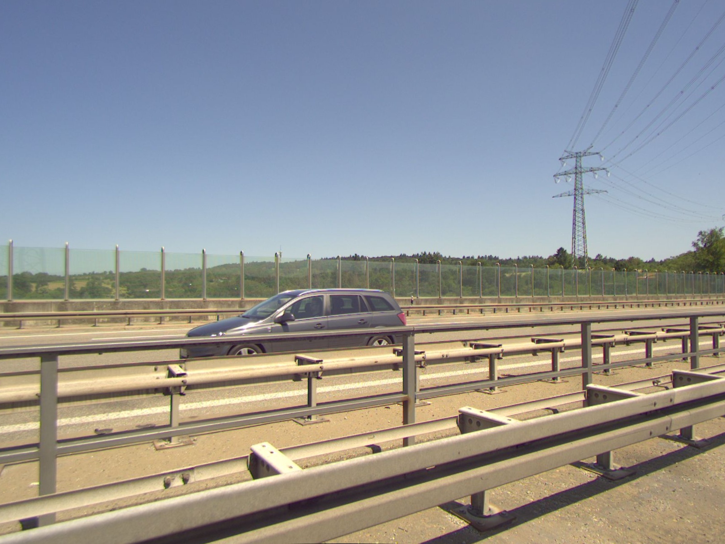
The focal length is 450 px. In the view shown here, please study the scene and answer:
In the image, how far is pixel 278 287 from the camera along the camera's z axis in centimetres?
2475

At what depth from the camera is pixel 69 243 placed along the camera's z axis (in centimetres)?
1945

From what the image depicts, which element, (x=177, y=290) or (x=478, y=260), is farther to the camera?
(x=478, y=260)

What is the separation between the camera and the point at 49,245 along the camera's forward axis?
62.8ft

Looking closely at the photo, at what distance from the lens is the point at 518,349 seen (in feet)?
22.4

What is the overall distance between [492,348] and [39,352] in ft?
35.3

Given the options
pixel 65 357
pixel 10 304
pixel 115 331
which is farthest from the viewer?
pixel 10 304

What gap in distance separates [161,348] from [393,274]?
19527 millimetres

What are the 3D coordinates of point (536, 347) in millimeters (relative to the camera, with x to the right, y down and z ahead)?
(2719, 1133, 7062)

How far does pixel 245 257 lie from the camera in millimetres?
23847

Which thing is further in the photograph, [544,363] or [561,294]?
[561,294]

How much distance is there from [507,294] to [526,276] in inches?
124

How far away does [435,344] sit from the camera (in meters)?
5.92

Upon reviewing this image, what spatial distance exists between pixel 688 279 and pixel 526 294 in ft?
94.4

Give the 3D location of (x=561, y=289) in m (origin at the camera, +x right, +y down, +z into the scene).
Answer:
(17.12, 1.50, 39.00)

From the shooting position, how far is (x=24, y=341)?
43.2ft

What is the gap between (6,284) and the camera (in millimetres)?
18225

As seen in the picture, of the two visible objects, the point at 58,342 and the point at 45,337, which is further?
the point at 45,337

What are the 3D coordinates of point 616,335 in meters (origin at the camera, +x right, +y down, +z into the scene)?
(4.13, 1.00, 7.42)

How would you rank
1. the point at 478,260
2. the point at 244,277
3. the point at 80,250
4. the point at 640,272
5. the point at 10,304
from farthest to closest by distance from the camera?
the point at 640,272, the point at 478,260, the point at 244,277, the point at 80,250, the point at 10,304

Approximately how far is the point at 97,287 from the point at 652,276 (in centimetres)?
5061

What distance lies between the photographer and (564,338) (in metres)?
6.63

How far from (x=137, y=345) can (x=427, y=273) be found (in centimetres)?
2178
